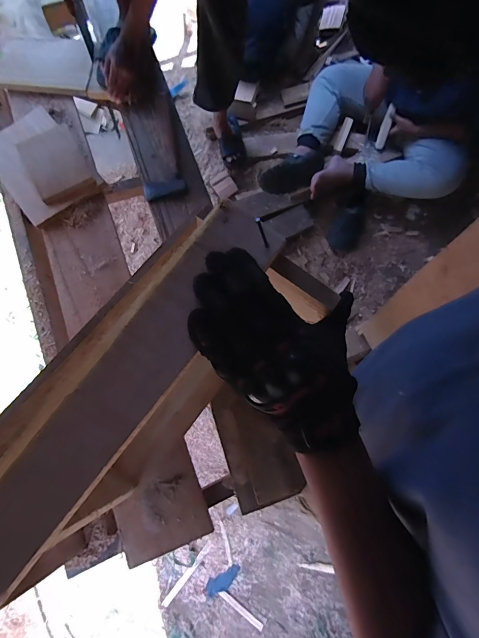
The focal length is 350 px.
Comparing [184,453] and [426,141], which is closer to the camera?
[184,453]

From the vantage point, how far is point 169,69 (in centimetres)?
188.1

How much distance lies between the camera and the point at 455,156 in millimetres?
1415

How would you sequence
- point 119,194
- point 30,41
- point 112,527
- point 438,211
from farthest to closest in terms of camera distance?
point 438,211, point 30,41, point 119,194, point 112,527

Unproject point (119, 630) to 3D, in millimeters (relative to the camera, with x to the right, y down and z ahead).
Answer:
(-508, 1316, 1459)

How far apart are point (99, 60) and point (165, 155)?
0.34 meters

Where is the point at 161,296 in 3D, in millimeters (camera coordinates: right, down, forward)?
(-75, -22, 335)

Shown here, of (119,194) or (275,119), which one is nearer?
(119,194)

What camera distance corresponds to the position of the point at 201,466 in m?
1.41

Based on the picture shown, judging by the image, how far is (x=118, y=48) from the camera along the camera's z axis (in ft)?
2.87

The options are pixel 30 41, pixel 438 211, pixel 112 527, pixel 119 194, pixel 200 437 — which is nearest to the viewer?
pixel 112 527

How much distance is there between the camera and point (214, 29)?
1286 mm

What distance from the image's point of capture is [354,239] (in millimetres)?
1535

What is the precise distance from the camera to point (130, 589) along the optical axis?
1.56 meters

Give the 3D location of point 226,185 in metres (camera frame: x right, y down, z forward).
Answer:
(-0.064, -0.641, 1.650)

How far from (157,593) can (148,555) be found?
1190mm

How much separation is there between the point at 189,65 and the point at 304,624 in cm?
263.6

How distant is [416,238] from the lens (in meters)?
1.54

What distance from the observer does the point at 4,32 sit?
1.08 metres

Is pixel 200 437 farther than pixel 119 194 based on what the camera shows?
Yes

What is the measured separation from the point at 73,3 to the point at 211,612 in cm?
212.2

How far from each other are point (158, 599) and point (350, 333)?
1.40 m

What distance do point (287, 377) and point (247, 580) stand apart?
1.46 metres
